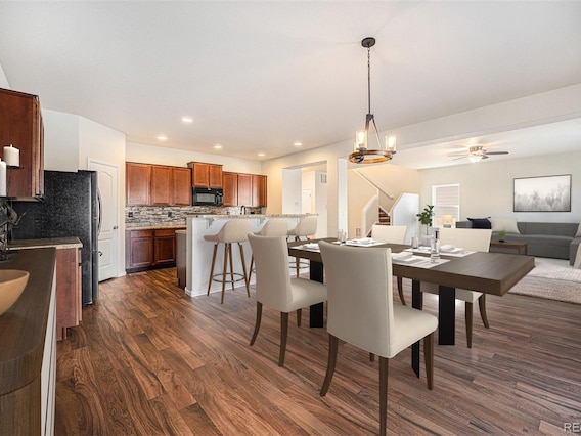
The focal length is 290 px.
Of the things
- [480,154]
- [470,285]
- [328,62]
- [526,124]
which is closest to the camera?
[470,285]

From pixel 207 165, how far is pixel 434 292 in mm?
5263

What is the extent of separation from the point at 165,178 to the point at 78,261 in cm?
342

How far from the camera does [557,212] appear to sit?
675 cm

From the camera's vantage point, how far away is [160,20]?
215cm

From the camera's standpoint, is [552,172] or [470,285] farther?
[552,172]

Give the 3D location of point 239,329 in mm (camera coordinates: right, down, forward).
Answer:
(-477, 1057, 2770)

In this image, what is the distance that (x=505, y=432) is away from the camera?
141cm

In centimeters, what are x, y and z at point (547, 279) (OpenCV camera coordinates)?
(394, 95, 424)

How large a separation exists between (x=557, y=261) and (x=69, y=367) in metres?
7.96

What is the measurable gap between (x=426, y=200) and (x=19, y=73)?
9.52m

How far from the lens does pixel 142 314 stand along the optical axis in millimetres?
3181

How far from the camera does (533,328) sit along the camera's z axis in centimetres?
259

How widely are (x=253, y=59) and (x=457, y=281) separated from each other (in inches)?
96.9

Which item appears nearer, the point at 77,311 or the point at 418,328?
the point at 418,328

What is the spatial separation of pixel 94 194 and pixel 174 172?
2.54 metres

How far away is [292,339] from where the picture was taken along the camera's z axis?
2541 mm

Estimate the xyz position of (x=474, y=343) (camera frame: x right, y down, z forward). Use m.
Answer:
(1.53, 1.04, 2.33)

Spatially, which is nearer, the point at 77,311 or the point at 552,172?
the point at 77,311

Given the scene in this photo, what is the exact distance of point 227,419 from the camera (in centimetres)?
158

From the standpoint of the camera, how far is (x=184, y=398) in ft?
5.78

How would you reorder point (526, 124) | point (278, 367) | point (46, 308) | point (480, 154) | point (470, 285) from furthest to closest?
point (480, 154), point (526, 124), point (278, 367), point (470, 285), point (46, 308)

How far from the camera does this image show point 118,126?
15.4ft
